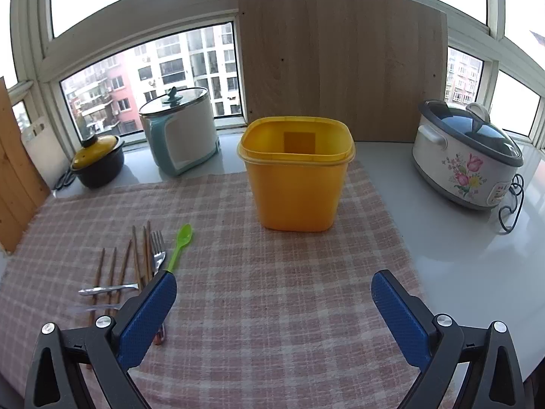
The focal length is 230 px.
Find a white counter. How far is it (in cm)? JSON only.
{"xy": [448, 248], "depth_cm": 30.4}
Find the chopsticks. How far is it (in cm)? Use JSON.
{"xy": [123, 268], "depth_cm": 30.9}
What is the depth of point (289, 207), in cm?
31.2
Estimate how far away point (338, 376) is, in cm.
19.5
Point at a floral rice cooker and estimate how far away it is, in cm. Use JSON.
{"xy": [467, 153], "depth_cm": 29.3}
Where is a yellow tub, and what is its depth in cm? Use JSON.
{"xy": [295, 176], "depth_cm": 26.8}
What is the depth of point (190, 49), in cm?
50.1
